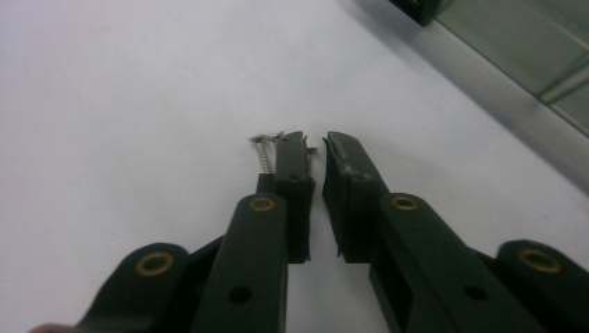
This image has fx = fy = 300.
how far apart the surface at (181, 222) and the surface at (110, 189) 1.4 in
I want the depth gap: how far behind the surface at (181, 222) is the surface at (49, 79)? 0.9 in
What distance separates the surface at (236, 172) from the camera? 4.7 in
Between the surface at (110, 189) and the surface at (477, 153), which is at greater depth? The surface at (110, 189)
Judge whether the surface at (100, 203) lies more than 2.1 in away from the camera. Yes
What's the range from the camera to the surface at (232, 49)? 5.0 in
